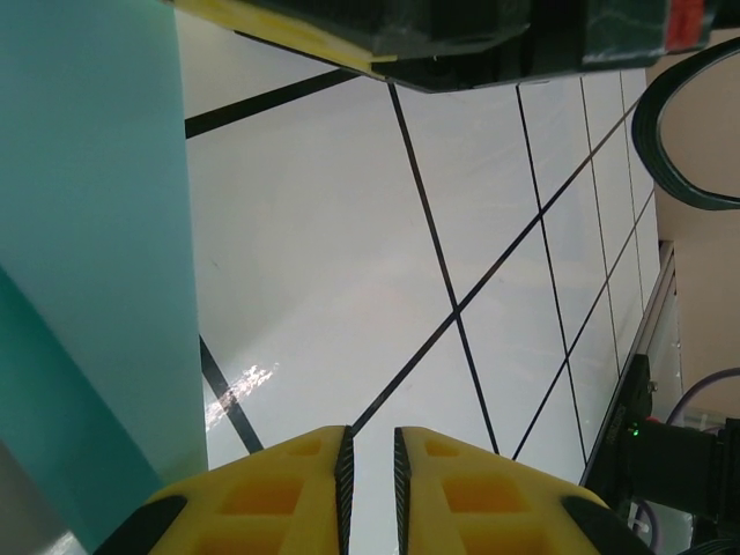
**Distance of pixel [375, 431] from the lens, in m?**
0.155 meters

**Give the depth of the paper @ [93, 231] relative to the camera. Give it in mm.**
90 millimeters

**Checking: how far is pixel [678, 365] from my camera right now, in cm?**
61.5 centimeters

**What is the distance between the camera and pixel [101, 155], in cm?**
9.0 centimeters

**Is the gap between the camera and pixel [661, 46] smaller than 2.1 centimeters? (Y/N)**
N

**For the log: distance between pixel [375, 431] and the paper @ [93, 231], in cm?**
10.6 centimeters

